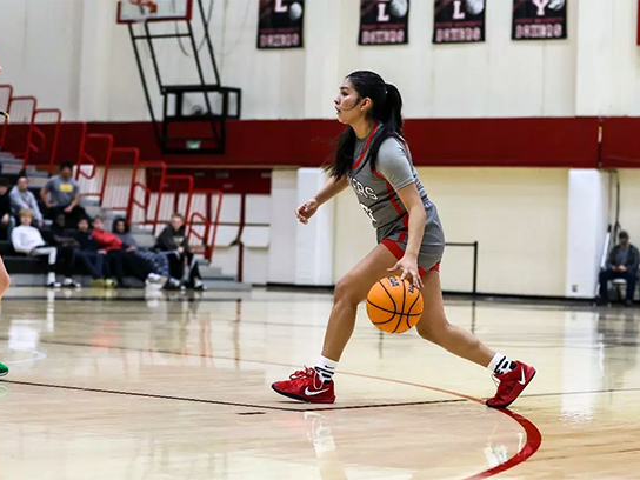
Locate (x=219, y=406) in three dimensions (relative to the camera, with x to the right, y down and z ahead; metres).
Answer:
(-0.47, 0.78, 5.22)

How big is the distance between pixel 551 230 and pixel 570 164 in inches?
54.1

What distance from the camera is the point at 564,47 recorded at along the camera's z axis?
21.5m

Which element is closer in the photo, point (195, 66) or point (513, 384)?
point (513, 384)

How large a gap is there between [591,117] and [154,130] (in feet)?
29.6

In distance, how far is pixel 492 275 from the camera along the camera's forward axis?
2227 cm

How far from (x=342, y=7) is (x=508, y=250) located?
6.09 m

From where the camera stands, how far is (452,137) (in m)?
22.1

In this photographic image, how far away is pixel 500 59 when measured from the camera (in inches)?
868

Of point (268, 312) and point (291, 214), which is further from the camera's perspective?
point (291, 214)

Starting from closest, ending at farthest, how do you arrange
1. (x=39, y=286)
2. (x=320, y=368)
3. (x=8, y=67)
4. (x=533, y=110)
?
(x=320, y=368) < (x=39, y=286) < (x=533, y=110) < (x=8, y=67)

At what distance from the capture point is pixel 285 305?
16.0 m

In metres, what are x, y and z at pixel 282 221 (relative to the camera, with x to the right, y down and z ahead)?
(-0.79, -0.39, 23.77)

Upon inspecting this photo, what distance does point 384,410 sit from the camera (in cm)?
535

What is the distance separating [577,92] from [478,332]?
35.7 ft

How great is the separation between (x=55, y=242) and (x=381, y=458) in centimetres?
1603

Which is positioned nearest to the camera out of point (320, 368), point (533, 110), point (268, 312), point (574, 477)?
point (574, 477)

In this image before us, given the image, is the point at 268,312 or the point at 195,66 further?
the point at 195,66

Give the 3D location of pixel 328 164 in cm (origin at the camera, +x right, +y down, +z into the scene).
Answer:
(5, -40, 583)

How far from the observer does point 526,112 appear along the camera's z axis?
21818 mm

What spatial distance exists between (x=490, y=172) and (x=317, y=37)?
451 centimetres

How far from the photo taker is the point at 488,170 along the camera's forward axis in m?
22.2

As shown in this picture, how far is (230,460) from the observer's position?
12.8 feet
